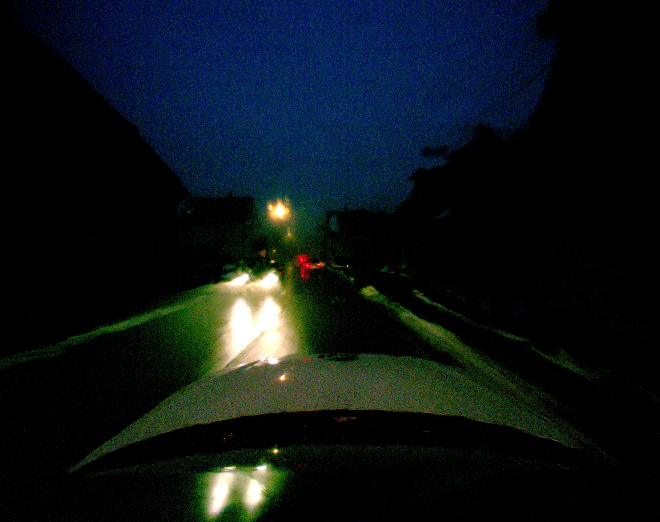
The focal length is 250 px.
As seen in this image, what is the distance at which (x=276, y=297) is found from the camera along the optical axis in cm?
1024

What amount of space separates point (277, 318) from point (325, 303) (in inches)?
105

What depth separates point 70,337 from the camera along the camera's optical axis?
480cm

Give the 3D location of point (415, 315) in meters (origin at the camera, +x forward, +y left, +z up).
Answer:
(6.52, -2.14, -1.47)

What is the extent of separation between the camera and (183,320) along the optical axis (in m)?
6.49

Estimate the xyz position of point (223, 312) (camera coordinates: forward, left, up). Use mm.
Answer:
(7295, 3278, -1554)

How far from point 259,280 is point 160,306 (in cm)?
466

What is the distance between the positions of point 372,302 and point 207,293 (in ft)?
23.7

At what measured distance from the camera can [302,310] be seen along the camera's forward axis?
760 cm

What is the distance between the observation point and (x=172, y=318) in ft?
21.9

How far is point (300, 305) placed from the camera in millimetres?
8341

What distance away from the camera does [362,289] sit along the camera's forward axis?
36.7ft

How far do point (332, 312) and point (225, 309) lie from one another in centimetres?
339

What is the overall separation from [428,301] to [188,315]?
7.88 metres

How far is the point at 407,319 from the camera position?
6393mm

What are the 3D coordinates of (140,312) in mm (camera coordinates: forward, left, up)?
(6882, 5422, -1467)

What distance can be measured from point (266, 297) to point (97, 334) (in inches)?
215

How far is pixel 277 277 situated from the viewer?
12412mm
